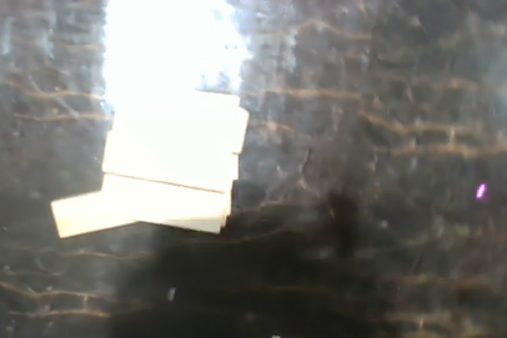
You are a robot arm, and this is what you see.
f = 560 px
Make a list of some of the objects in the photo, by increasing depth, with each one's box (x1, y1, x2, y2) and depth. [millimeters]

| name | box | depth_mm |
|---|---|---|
| white wooden block | [112, 102, 249, 153] | 337 |
| white wooden block | [102, 128, 234, 192] | 341 |
| white wooden block | [102, 175, 231, 233] | 346 |
| white wooden block | [51, 191, 135, 238] | 371 |

